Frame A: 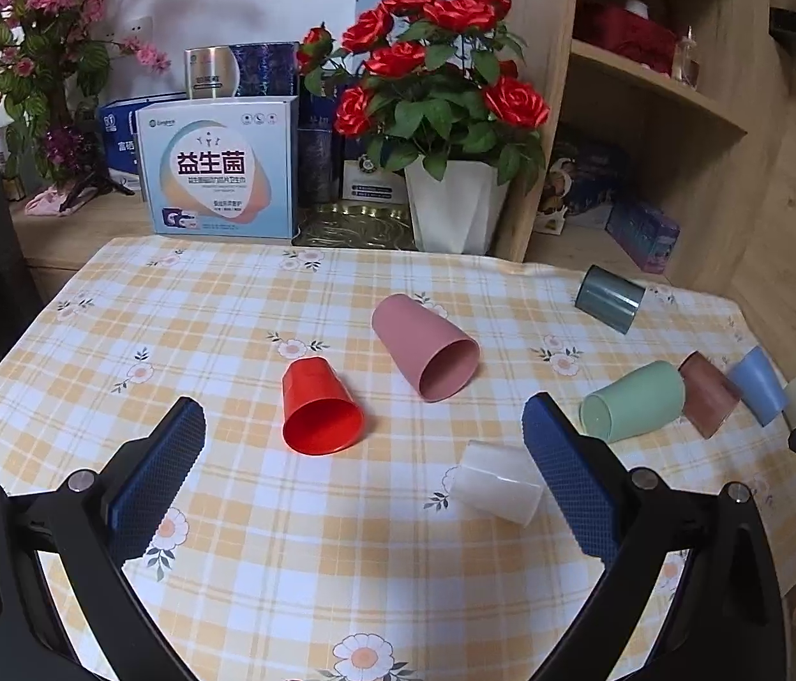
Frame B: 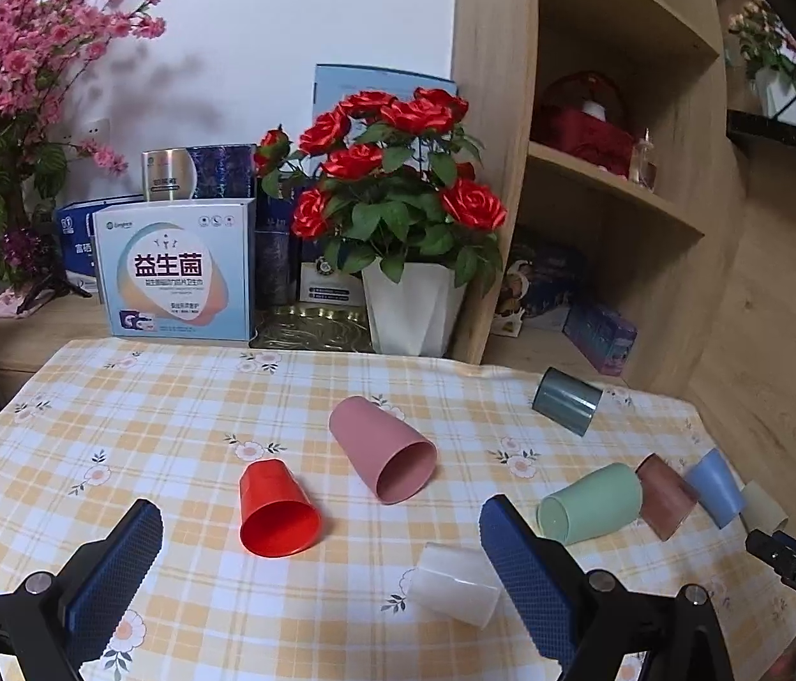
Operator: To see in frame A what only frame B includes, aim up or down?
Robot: up
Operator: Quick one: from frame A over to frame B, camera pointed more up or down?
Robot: up
